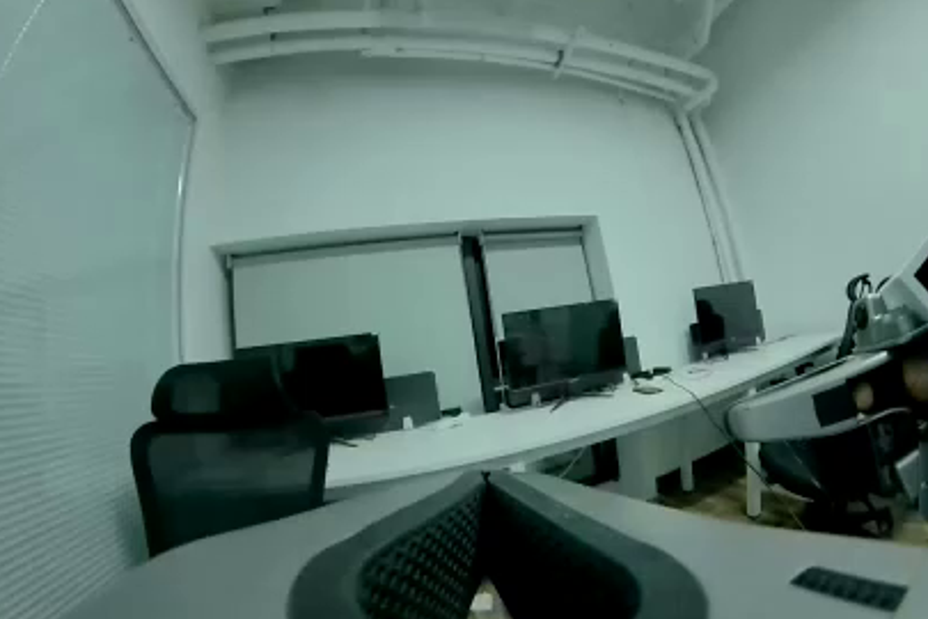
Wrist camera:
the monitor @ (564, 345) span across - 40 cm
